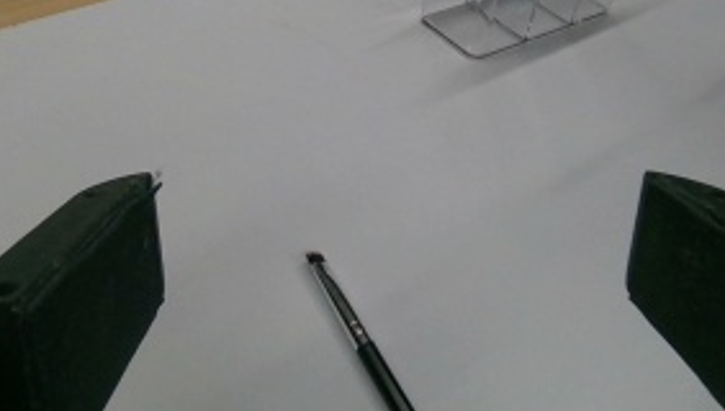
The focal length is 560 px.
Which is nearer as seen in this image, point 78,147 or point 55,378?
point 55,378

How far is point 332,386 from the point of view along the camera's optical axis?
201mm

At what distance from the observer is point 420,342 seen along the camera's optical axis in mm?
214

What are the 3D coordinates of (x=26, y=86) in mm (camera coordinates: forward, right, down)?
(305, -193, -69)

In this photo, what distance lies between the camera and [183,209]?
0.824ft

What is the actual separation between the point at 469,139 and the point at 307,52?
0.388 feet

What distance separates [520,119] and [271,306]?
171 mm

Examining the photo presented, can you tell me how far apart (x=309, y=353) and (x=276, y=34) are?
0.722 ft

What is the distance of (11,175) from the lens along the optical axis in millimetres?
259

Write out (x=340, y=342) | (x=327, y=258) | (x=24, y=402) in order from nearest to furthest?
1. (x=24, y=402)
2. (x=340, y=342)
3. (x=327, y=258)

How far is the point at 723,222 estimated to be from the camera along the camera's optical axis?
0.078 meters

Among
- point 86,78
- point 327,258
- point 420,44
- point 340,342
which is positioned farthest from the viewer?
point 420,44

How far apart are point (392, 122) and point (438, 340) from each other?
127 millimetres

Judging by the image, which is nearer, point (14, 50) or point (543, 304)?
point (543, 304)

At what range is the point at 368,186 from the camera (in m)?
0.266

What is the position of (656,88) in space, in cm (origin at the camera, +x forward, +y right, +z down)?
(32.8, 17.2, -6.9)

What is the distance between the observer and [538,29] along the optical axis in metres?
0.351

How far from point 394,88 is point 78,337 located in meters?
0.268

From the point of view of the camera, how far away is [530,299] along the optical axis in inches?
9.02

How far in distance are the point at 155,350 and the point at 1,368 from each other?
0.510 ft

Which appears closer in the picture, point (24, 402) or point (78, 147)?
point (24, 402)

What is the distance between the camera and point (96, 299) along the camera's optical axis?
72 millimetres

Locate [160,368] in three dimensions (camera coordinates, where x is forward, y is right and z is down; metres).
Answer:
(0.201, -0.073, 0.059)
